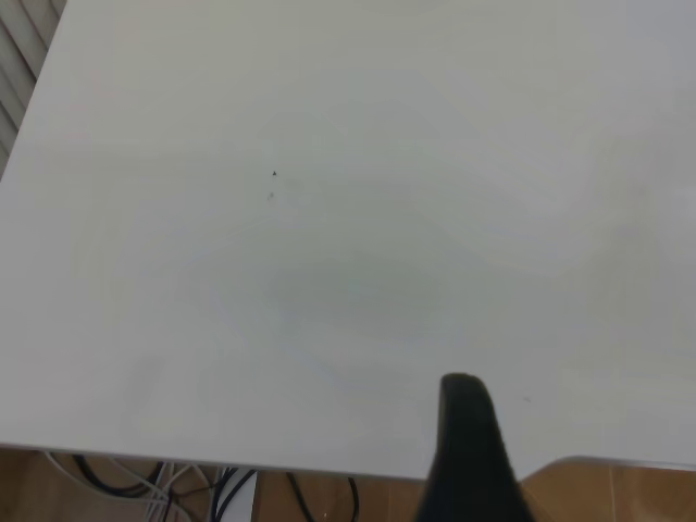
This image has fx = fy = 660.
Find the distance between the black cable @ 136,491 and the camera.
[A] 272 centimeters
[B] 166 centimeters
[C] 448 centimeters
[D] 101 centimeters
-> B
